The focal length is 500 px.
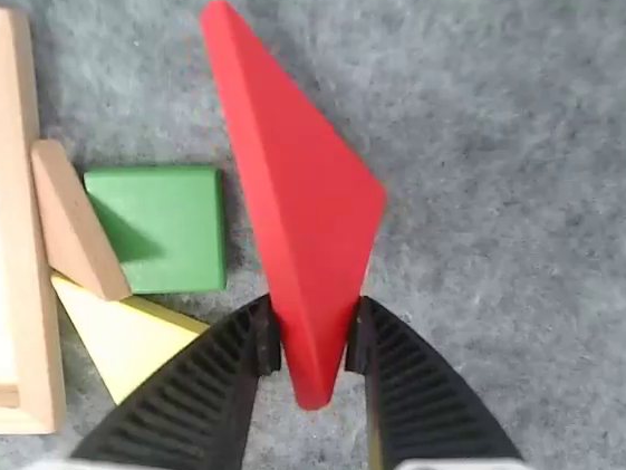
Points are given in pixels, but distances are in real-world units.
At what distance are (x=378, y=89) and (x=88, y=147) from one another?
84 millimetres

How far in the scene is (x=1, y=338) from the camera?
158 mm

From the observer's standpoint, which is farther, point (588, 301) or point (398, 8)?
point (588, 301)

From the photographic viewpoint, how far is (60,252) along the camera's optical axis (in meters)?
0.14

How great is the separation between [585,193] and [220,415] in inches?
5.01

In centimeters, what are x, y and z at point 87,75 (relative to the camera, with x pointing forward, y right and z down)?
(14.0, -6.2, -4.4)

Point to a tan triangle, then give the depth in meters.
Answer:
(71, 222), 0.136 meters

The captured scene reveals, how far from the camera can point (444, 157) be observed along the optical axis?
0.489 ft

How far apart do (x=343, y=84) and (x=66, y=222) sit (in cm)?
8.4

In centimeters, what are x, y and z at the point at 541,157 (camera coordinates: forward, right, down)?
(15.0, 6.9, -2.3)

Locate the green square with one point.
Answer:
(161, 228)

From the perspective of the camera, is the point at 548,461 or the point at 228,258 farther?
the point at 548,461

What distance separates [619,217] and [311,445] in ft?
0.41

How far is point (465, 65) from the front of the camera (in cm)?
14.2

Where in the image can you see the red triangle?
(299, 212)

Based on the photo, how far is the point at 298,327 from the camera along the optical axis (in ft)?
0.39

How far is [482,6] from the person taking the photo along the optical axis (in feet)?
0.45

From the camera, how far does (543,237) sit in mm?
157

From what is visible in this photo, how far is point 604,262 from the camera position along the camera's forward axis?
16.0cm
